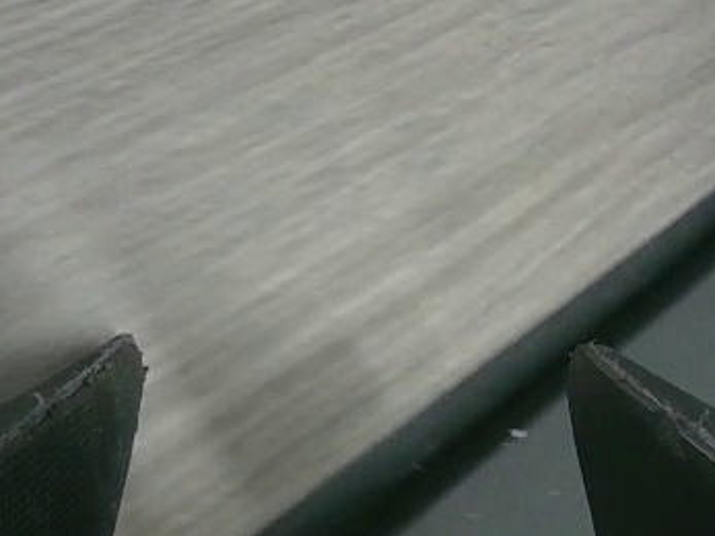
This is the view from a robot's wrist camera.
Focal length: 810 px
Query: Which is more close to camera, the spot at (705, 260) or the spot at (437, 489)?
Result: The spot at (437, 489).
Query: How far is the spot at (5, 433) from where the picture was taken?
Result: ~10.2 cm.
Query: Less than 25 cm between the lens and the spot at (75, 477)?
Result: Yes.
